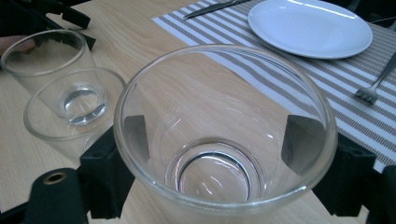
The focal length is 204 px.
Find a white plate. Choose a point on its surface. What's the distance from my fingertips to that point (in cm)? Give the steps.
Where the fingertips would meet: pixel (213, 123), depth ≈ 11.2 cm
White plate: pixel (311, 28), depth ≈ 35.9 cm
Forward = object depth - fingertip depth = 35.9 - 11.2 = 24.7 cm
Right of the fingertips ≈ 19.4 cm
Down from the fingertips ≈ -15.5 cm
Straight-line distance = √(forward² + right² + down²) = √(24.7² + 19.4² + (-15.5)²) = 35.0 cm
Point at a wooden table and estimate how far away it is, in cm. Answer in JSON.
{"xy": [136, 38], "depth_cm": 35.6}
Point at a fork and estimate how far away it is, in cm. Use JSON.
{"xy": [371, 90], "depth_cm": 26.3}
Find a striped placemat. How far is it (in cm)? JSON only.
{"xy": [354, 117], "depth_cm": 24.4}
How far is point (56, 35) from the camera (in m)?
0.208
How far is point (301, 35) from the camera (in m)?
0.345
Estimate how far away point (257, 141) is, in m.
0.136
